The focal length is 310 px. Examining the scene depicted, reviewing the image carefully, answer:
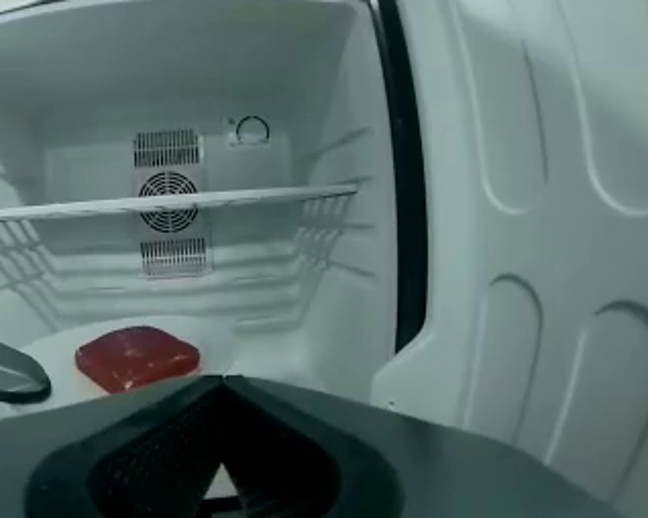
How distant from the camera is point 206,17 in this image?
19.5cm

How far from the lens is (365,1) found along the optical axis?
21.8 centimetres

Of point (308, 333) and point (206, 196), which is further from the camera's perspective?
point (308, 333)

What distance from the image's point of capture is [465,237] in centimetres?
17.8

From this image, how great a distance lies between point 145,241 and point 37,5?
0.301 metres

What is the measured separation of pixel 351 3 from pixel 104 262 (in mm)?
410

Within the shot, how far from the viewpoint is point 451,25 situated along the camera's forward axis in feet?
0.498

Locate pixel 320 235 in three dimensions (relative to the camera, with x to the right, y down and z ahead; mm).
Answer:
(-3, -27, 362)

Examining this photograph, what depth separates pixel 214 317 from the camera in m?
0.416

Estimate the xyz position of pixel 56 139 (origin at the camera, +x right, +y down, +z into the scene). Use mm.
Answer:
(-344, -158, 285)

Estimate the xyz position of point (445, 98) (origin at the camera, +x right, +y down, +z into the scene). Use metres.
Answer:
(0.074, -0.089, 0.169)

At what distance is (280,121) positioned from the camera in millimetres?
404

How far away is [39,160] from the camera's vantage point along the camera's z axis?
27.2 centimetres

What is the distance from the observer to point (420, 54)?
0.170 meters

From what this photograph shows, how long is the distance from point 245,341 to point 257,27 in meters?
0.394

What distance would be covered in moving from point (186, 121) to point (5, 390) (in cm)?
37.0

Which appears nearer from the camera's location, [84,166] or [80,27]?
[80,27]

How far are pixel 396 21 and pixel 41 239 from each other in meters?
0.445

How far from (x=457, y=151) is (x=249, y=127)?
308 mm

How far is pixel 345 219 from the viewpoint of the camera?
0.308m
